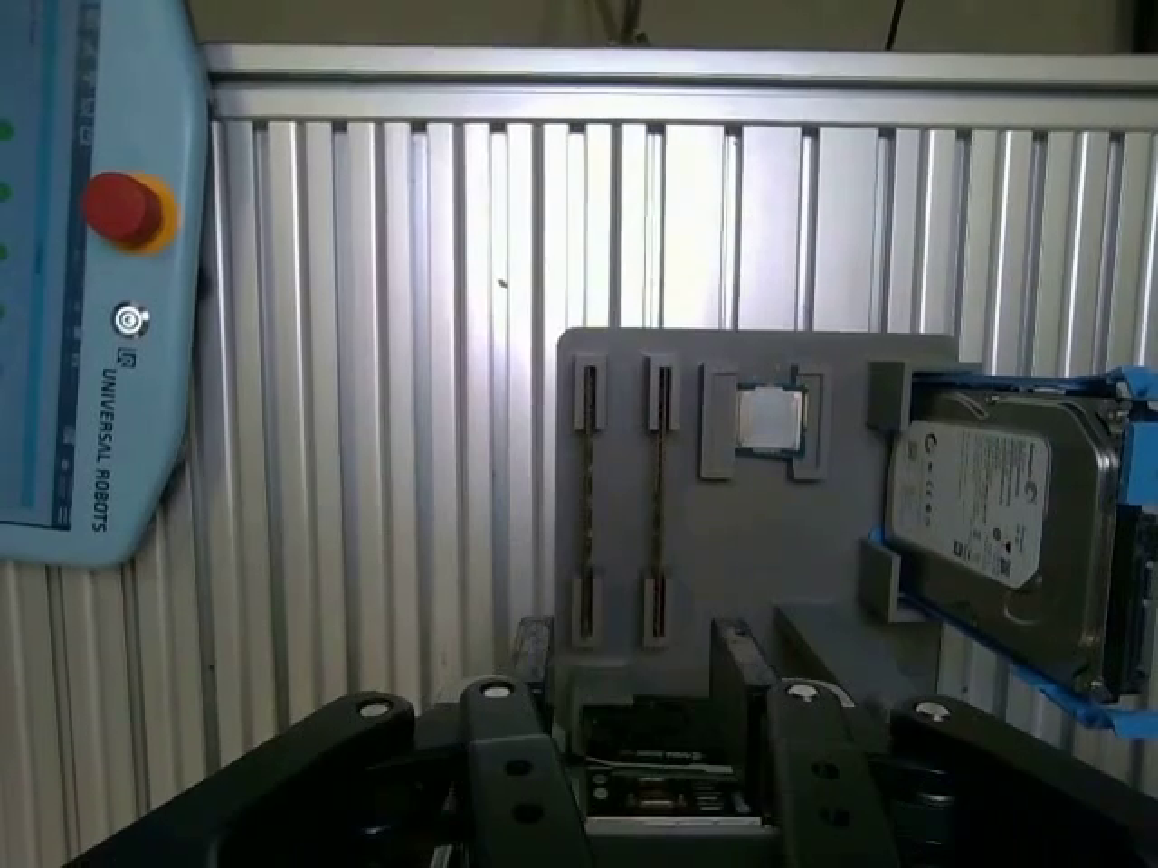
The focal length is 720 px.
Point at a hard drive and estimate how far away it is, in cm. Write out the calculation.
Pixel: (997, 505)
Edge pixels: (1012, 658), (1030, 381)
Size in the image = sqrt((1030 - 1012)^2 + (658 - 381)^2) = 278 px
Physical size ≈ 10.5 cm
Depth = focal length * physical size / size in the image = 720 * 10.5 / 278 = 27.2 cm
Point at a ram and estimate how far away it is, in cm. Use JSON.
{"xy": [655, 505], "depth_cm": 36.8}
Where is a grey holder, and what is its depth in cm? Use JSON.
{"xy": [760, 545], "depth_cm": 37.3}
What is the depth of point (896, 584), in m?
0.34
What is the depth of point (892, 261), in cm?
36.5
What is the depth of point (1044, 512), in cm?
25.0
